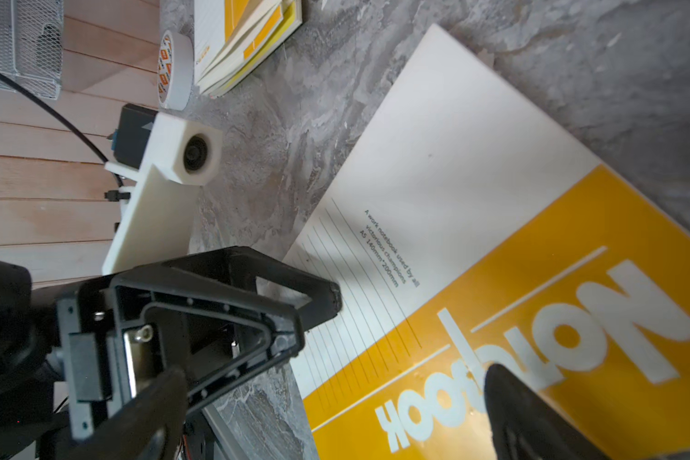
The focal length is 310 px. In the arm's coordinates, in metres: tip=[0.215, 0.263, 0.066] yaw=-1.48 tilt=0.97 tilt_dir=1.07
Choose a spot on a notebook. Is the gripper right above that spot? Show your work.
Notebook: pixel (494, 251)
Spot straight below the gripper: (442, 339)
Error right in the picture: about 0.020 m
Error up in the picture: about 0.036 m
Picture right, in the arm's axes = (cos(yaw), sin(yaw)) = (cos(-1.48), sin(-1.48)) = (0.091, -0.996)
Picture up, in the arm's axes = (-sin(yaw), cos(yaw)) = (0.996, 0.091)
Move = error right * picture right + error up * picture up = 0.020 * (0.091, -0.996) + 0.036 * (0.996, 0.091) = (0.038, -0.017) m
New position = tip + move = (0.215, 0.263) + (0.038, -0.017) = (0.253, 0.246) m
Length of the move = sqrt(0.038^2 + (-0.017)^2) = 0.042 m
Lined up (within 0.02 m)? 0.042 >= 0.02, so no
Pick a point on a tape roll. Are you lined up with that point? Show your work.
Tape roll: pixel (176, 47)
Spot straight below the gripper: (442, 339)
Error right in the picture: about -0.356 m
Error up in the picture: about 0.244 m
Picture right, in the arm's axes = (cos(yaw), sin(yaw)) = (cos(-1.48), sin(-1.48)) = (0.091, -0.996)
Picture up, in the arm's axes = (-sin(yaw), cos(yaw)) = (0.996, 0.091)
Move = error right * picture right + error up * picture up = -0.356 * (0.091, -0.996) + 0.244 * (0.996, 0.091) = (0.211, 0.377) m
New position = tip + move = (0.215, 0.263) + (0.211, 0.377) = (0.426, 0.640) m
Length of the move = sqrt(0.211^2 + 0.377^2) = 0.432 m
Lined up (within 0.02 m)? 0.432 >= 0.02, so no
